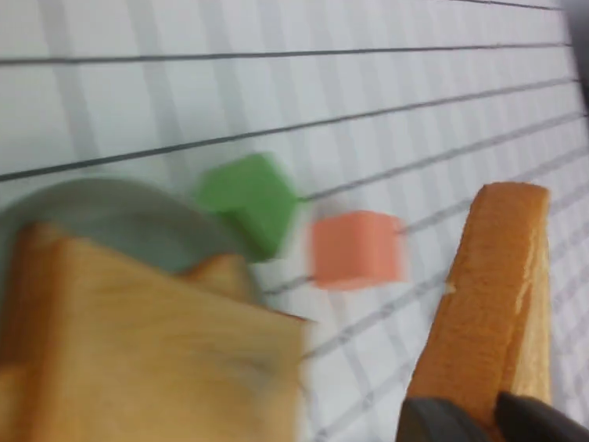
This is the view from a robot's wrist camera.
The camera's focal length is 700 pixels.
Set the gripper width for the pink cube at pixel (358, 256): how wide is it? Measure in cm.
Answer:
5.2 centimeters
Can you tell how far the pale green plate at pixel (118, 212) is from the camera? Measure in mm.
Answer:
About 302 millimeters.
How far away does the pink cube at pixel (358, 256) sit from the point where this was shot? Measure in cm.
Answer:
Roughly 38.6 centimeters from the viewpoint.
